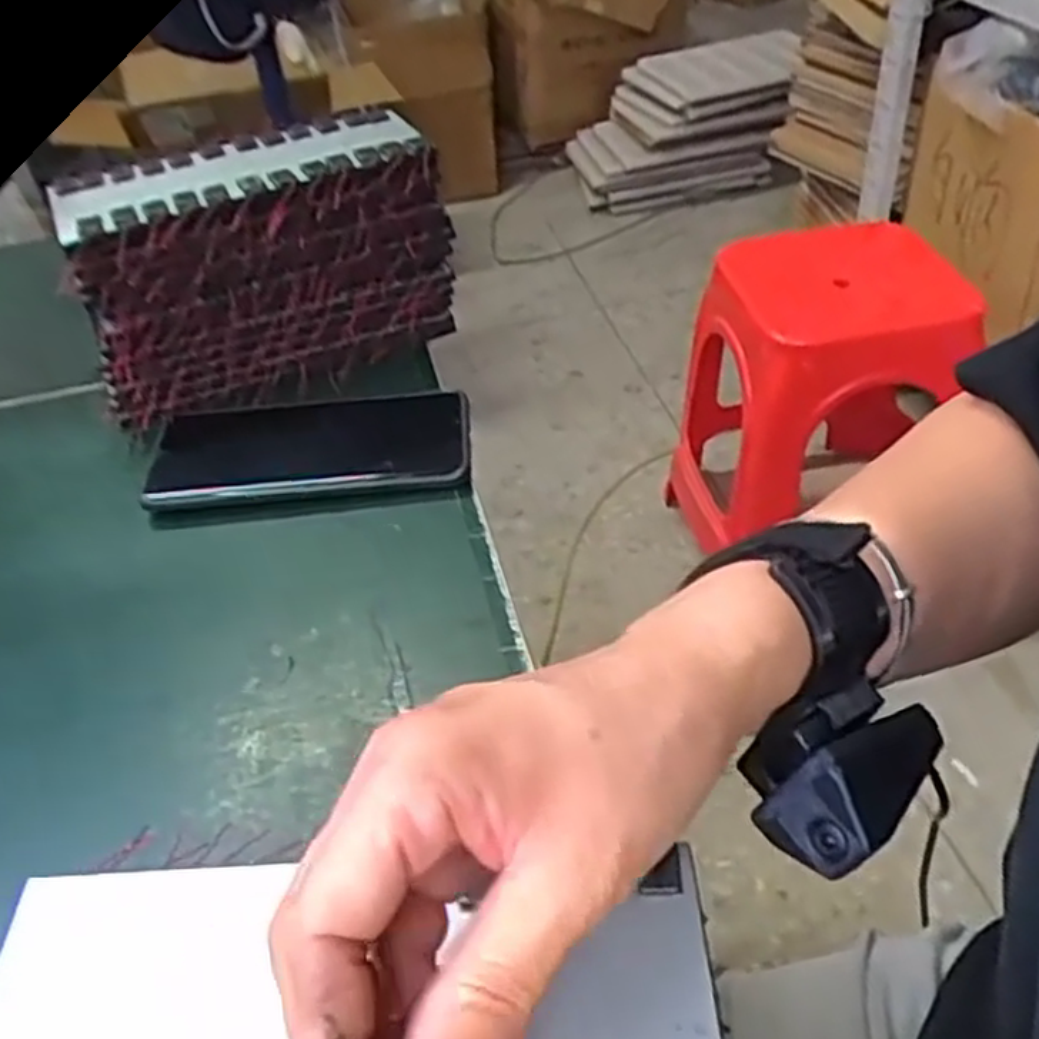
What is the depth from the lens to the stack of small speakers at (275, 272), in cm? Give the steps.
Opposite edges: (86, 310), (451, 223)
Real size across the line of sight ~ 21.6 cm
Size in pixels = sqrt((451 - 86)**2 + (310 - 223)**2) = 375 px
Focal length ~ 980 px
Distance = focal length * real size / size in pixels = 980 * 21.6 / 375 = 56.4 cm
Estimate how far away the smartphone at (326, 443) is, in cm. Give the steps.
Opposite edges: (150, 466), (470, 439)
Real size across the line of sight ~ 16.8 cm
Size in pixels = sqrt((470 - 150)**2 + (466 - 439)**2) = 321 px
Distance = focal length * real size / size in pixels = 980 * 16.8 / 321 = 51.3 cm
